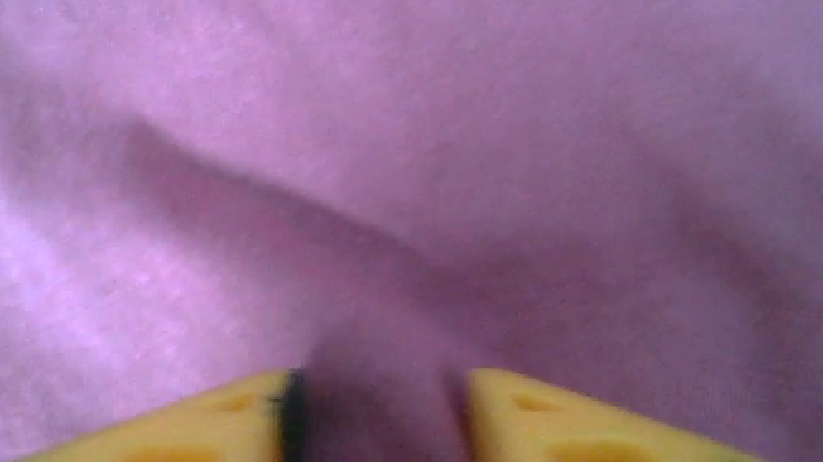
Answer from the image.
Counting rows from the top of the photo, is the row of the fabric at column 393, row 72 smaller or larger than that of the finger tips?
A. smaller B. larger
A. smaller
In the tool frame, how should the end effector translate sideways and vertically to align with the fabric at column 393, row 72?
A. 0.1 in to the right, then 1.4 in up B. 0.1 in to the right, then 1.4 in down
A. 0.1 in to the right, then 1.4 in up
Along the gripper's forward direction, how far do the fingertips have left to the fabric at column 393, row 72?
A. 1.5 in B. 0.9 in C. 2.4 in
A. 1.5 in
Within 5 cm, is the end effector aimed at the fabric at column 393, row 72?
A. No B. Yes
B. Yes
